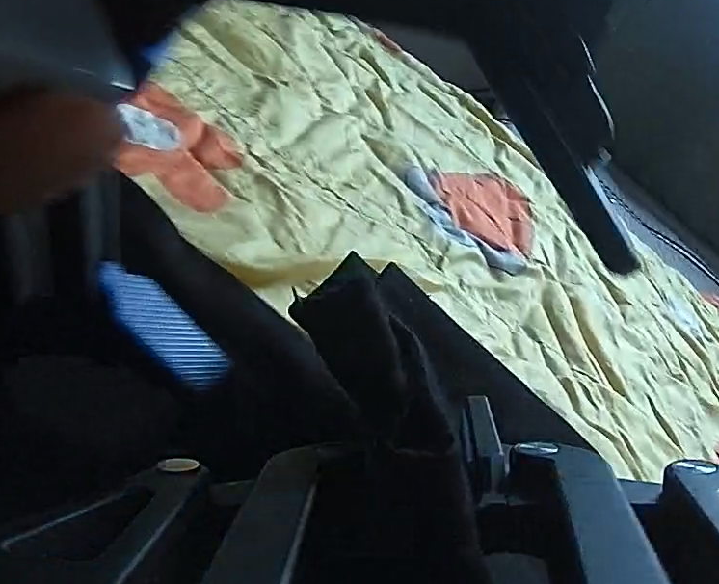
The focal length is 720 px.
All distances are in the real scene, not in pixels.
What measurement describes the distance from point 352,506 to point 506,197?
1.629 ft

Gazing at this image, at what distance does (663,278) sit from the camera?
728 mm

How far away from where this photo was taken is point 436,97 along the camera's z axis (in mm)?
677

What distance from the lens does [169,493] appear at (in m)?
0.082

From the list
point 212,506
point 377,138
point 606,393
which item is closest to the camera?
point 212,506

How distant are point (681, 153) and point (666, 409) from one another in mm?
1157

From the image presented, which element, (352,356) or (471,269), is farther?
(471,269)

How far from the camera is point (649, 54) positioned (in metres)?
1.353

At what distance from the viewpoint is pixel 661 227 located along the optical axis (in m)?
1.241

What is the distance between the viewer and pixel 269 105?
1.305ft

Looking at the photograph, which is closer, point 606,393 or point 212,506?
point 212,506

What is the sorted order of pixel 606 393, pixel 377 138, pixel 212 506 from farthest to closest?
pixel 377 138
pixel 606 393
pixel 212 506

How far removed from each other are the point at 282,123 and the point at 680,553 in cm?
35.1

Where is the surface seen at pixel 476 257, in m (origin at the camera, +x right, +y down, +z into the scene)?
(0.068, -0.020, 0.417)

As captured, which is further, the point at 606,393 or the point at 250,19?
the point at 250,19

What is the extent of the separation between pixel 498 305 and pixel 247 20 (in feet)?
0.898

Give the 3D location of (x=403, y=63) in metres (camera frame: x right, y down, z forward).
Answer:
(0.042, -0.233, 0.706)

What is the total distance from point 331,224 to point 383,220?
0.154 ft

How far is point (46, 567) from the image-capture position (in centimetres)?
6.5

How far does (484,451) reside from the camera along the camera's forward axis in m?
0.098

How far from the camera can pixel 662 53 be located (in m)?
1.343

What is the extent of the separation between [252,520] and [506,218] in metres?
0.463

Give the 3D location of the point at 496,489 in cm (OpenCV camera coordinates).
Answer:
(1.8, 2.7, 9.3)
